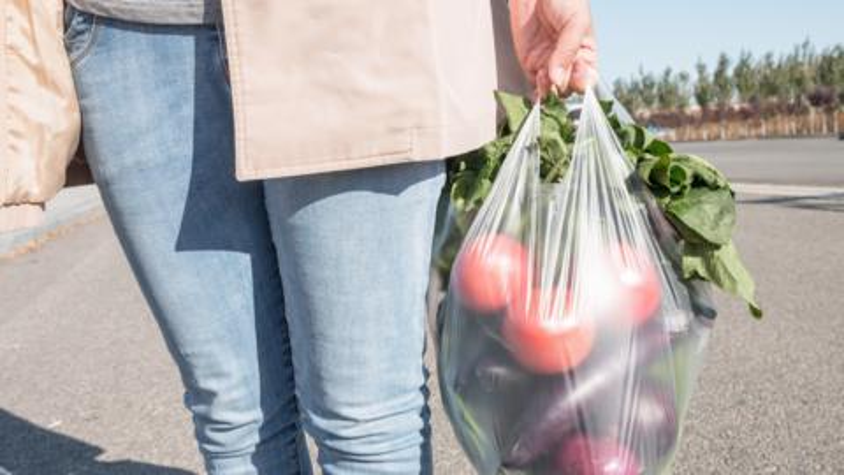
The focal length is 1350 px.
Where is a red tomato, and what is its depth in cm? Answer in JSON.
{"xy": [547, 333], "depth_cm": 111.5}
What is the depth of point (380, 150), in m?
1.016
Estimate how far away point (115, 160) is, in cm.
112.0
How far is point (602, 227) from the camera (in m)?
1.193
